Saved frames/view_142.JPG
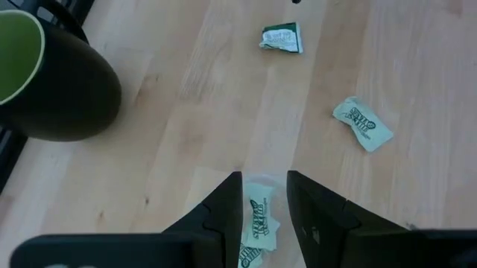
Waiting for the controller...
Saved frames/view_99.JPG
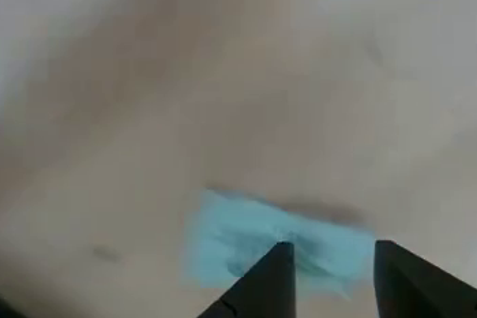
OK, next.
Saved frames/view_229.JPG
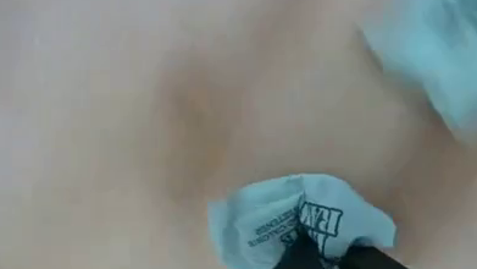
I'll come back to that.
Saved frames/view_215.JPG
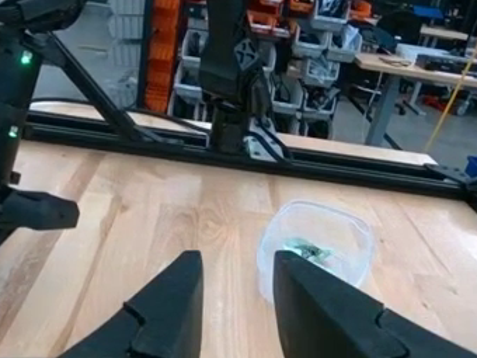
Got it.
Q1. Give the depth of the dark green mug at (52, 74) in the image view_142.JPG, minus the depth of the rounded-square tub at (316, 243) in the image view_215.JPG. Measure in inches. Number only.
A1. -12.8

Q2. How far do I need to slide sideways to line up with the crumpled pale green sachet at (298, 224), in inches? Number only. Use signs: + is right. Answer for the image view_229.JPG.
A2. -0.3

